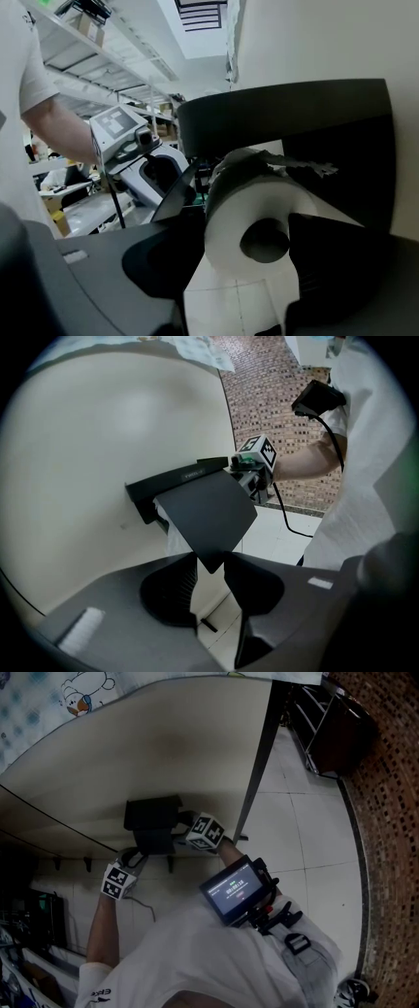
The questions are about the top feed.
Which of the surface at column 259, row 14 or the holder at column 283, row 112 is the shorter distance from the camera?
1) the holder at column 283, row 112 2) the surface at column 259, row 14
1

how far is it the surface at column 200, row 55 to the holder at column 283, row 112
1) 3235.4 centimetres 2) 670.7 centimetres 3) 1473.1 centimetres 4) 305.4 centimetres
4

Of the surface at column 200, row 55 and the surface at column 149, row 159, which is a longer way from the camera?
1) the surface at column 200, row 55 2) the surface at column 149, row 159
1

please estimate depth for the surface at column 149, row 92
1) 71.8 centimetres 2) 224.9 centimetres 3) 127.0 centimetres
2

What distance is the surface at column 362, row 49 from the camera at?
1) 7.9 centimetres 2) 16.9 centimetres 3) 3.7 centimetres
3

